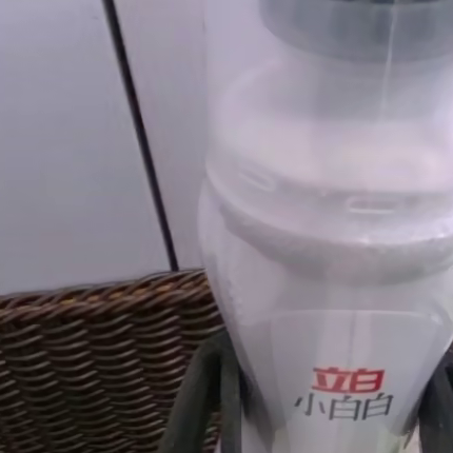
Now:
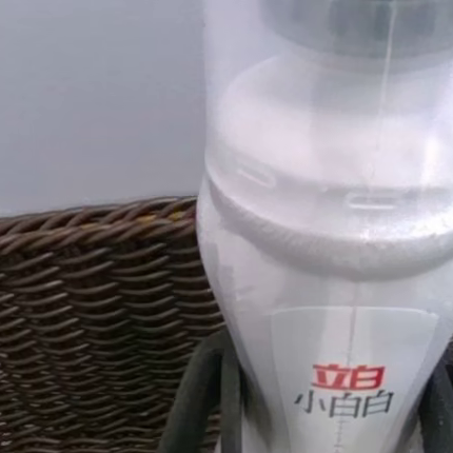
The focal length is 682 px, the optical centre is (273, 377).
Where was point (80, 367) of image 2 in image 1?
[17, 420]
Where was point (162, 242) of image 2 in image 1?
[82, 319]
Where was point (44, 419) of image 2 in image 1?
out of view
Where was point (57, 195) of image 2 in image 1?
out of view
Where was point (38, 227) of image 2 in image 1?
out of view
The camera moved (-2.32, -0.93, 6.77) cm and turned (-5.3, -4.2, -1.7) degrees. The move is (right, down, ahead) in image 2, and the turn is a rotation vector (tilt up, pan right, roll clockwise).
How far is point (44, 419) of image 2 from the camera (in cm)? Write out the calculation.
In image 1: out of view, so can't triangulate
Depth by eye ~ 29.7 cm
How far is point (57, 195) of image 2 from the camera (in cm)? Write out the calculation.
In image 1: out of view, so can't triangulate
Depth by eye ~ 23.5 cm
